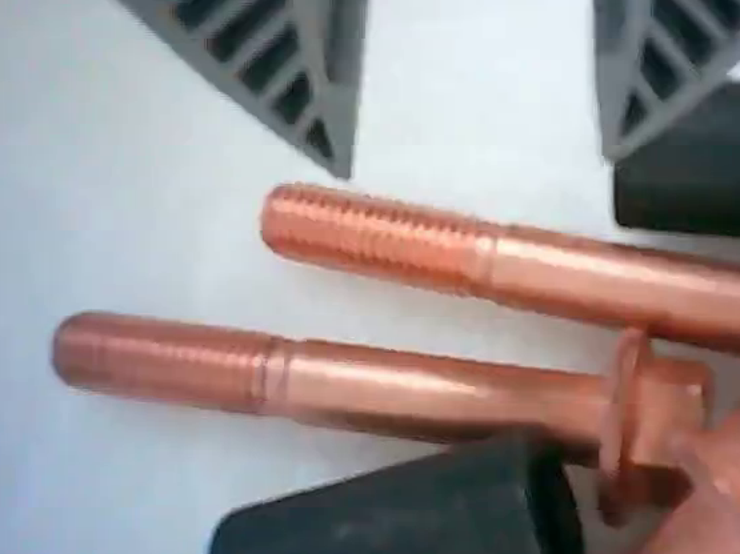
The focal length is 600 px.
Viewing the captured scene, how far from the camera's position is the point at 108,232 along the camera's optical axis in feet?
0.58

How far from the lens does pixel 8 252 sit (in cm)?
17.8

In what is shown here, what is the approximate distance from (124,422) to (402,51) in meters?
0.14

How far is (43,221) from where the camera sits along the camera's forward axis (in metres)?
0.17

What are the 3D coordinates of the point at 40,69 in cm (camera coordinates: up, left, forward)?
(5.4, 8.7, 16.0)

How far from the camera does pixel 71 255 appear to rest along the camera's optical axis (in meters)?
0.18

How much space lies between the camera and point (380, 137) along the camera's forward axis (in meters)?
0.16

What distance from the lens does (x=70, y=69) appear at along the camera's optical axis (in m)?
0.16

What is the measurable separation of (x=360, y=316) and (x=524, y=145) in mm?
66

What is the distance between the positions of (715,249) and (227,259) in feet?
0.44

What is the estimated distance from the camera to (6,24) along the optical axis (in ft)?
0.51

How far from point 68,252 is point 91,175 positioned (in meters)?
0.03

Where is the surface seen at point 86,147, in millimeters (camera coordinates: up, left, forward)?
(36, 78, 167)

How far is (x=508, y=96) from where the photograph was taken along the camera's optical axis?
0.499 ft

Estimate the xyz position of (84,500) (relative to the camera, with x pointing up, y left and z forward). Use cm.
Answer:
(-7.1, 9.1, 19.6)

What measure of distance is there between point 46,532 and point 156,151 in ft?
0.43

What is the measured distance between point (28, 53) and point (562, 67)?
5.40 inches

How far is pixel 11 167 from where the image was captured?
17.0 cm
